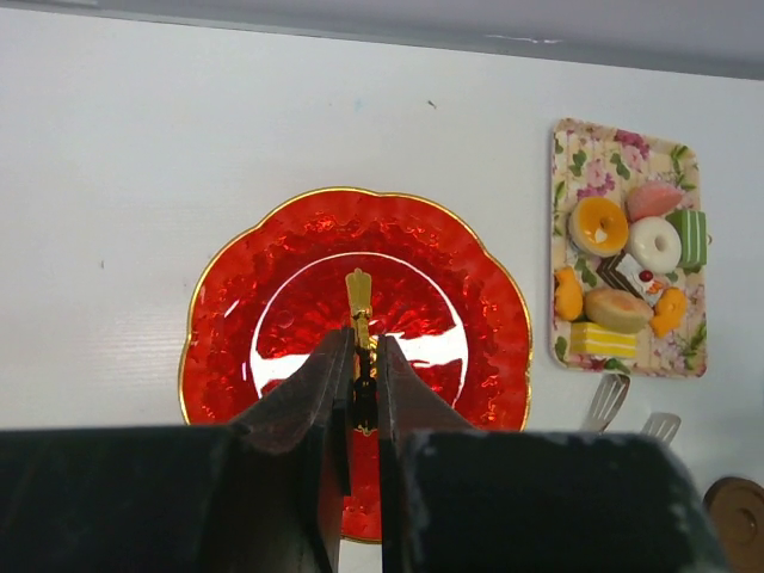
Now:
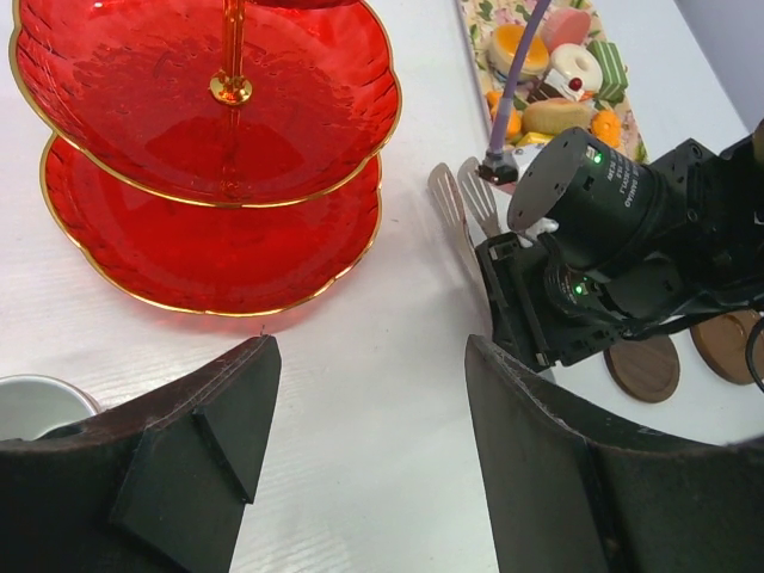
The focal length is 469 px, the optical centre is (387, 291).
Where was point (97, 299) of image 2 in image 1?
hidden
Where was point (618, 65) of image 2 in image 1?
[702, 239]
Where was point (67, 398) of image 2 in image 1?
out of view
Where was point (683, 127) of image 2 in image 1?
[760, 295]
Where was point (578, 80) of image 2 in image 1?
[649, 273]
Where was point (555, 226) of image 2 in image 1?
out of view
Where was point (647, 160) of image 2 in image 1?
[704, 344]
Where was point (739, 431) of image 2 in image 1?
out of view
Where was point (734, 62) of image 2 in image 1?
out of view
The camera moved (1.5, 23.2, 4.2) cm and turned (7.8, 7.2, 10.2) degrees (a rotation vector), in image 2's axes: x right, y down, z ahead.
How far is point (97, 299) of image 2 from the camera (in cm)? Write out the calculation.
Match in image 1: hidden, so can't triangulate
Depth ≈ 31.9 cm
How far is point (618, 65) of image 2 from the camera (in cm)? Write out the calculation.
Match in image 1: (702, 239)
Lens distortion: small
Without the rotation = (702, 239) rotated by (-7.8, -7.2, -10.2) degrees = (612, 259)
Parallax in y = 259 - 65 = 194 px
Pixels from centre = 259 - 291 = -32 px
Depth = (focal length * move down - pixels from centre * move ahead) / parallax = (469 * 23.2 - (-32) * 4.2) / 194 = (10880.8 - (-134.4)) / 194 = 11015.2 / 194 = 56.8 cm
